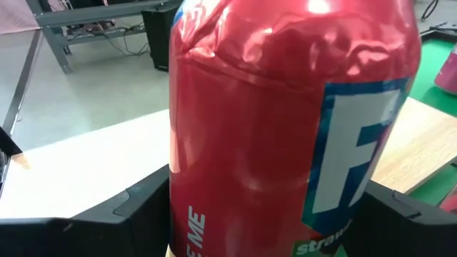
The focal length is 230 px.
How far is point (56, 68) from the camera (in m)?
2.323
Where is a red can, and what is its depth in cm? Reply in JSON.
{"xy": [294, 68], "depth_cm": 4.4}
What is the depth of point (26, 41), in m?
2.946
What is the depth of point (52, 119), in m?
1.661
